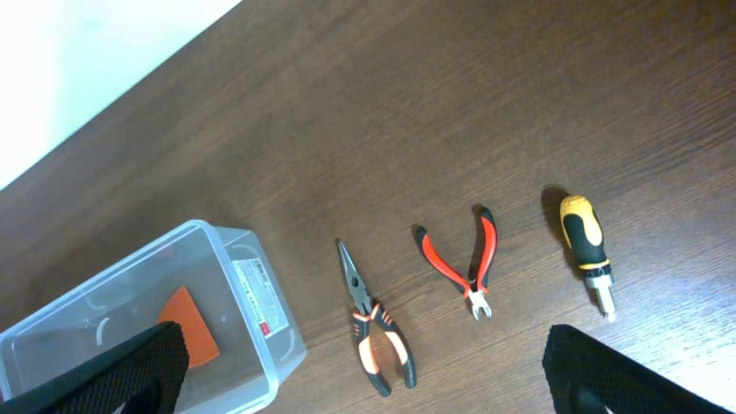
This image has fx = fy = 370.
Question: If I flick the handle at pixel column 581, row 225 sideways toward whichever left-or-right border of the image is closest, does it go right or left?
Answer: right

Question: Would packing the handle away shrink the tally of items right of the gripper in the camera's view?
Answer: yes

